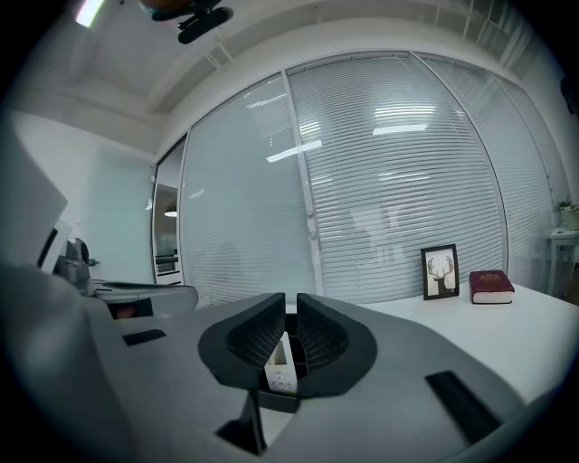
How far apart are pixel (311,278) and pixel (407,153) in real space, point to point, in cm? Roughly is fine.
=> ~74 cm
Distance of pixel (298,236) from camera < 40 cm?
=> nope
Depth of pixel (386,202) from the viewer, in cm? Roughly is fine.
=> ~51 cm
